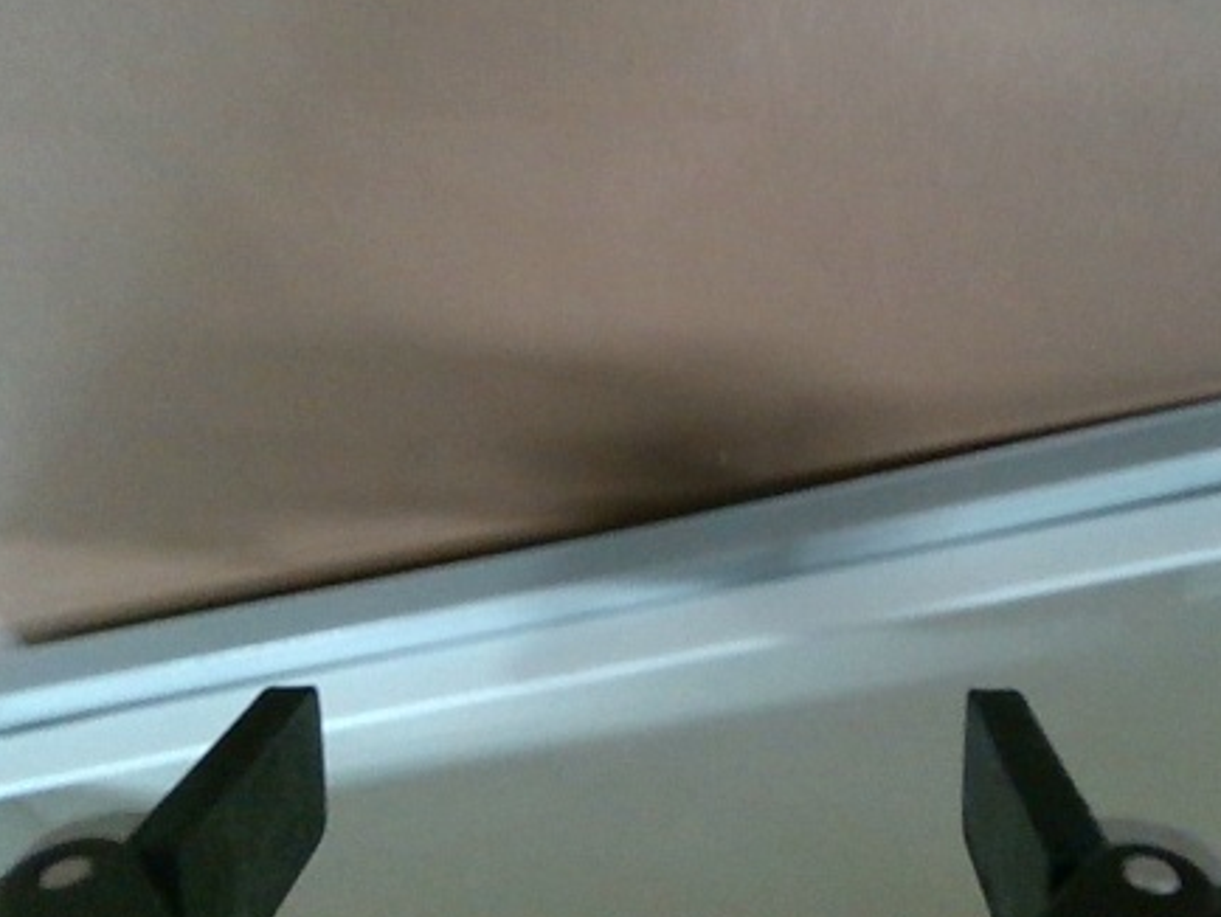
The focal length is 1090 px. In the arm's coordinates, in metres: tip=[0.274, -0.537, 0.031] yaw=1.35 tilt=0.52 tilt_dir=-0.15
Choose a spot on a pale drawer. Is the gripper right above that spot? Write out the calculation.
Pale drawer: pixel (732, 611)
Where the gripper would land: (644, 649)
Error right in the image ≈ 0.015 m
Error up in the image ≈ 0.003 m
Image right, in the arm's axes = (cos(yaw), sin(yaw)) = (cos(1.35), sin(1.35)) = (0.219, 0.976)
Image up, in the arm's axes = (-sin(yaw), cos(yaw)) = (-0.976, 0.219)
Move = error right × image right + error up × image up = 0.015 × (0.219, 0.976) + 0.003 × (-0.976, 0.219) = (0.000, 0.015) m
Target = tip + move = (0.274, -0.537) + (0.000, 0.015) = (0.274, -0.522) m
Length of the move = √(0.000² + 0.015²) = 0.015 m
Lined up (within 0.02 m)? 0.015 < 0.02, so yes
